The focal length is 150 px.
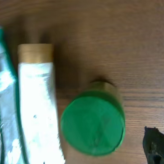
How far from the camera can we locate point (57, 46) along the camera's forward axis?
23.0 centimetres

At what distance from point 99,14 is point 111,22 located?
0.066ft

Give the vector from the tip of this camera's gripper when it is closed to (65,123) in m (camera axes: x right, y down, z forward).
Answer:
(-0.008, 0.009, 0.061)

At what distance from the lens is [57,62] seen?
23.5 cm

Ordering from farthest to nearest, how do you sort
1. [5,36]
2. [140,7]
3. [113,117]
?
1. [5,36]
2. [140,7]
3. [113,117]

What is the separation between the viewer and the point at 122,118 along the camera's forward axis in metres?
0.144

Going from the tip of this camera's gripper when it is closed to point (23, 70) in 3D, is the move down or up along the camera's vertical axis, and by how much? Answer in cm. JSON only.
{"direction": "up", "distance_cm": 5.1}

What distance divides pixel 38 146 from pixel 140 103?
0.170m

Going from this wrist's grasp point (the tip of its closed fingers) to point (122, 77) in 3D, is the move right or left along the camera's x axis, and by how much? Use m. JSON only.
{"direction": "right", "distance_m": 0.068}

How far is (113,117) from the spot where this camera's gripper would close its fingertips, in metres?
0.063

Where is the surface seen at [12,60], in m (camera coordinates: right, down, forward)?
(-0.124, -0.039, 0.252)

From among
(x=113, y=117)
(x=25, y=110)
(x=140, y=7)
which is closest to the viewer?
(x=113, y=117)

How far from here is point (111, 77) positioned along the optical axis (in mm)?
221

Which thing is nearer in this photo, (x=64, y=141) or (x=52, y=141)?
(x=52, y=141)

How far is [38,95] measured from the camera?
0.205 meters

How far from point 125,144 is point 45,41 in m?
0.204

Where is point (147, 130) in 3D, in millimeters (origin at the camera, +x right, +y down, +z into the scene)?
(40, 30, 96)

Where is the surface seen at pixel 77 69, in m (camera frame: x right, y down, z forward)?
(-0.008, -0.019, 0.230)

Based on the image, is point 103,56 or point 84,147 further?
point 103,56

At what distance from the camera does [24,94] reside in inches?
8.28

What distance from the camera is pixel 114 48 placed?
214 millimetres

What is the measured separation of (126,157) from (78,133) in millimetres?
128

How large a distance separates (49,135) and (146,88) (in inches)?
6.18

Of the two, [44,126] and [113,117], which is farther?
[44,126]

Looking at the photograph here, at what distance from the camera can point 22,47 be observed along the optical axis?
191 mm

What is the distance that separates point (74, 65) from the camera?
0.230 metres

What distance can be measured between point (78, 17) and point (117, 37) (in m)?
0.063
